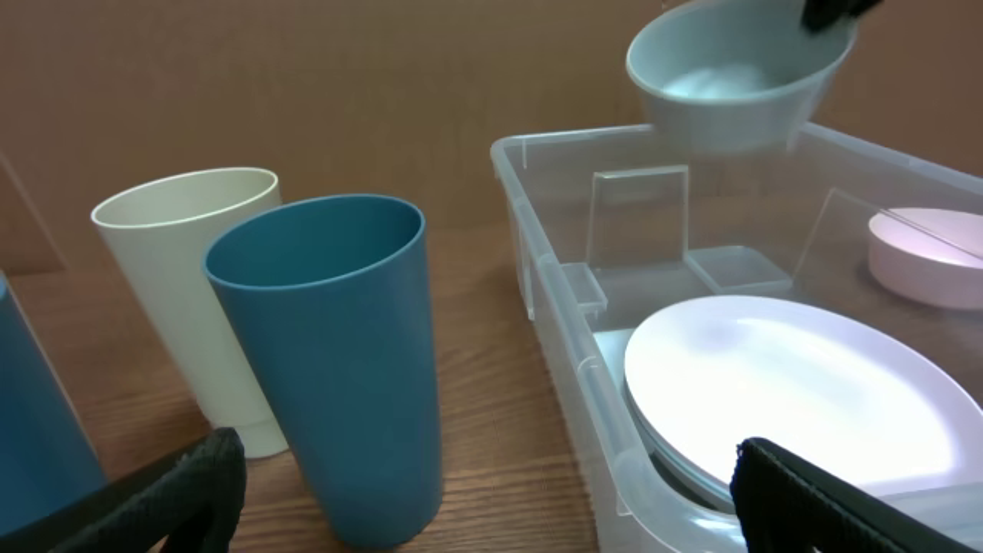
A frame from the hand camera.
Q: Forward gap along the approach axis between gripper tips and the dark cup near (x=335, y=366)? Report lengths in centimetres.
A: 8 cm
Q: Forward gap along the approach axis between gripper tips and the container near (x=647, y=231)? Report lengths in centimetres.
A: 39 cm
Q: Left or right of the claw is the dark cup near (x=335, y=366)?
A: Left
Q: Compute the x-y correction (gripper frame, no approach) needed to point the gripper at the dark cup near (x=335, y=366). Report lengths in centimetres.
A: Left: 6 cm / down: 4 cm
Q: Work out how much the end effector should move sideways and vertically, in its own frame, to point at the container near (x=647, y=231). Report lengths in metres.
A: Right: 0.15 m / down: 0.10 m
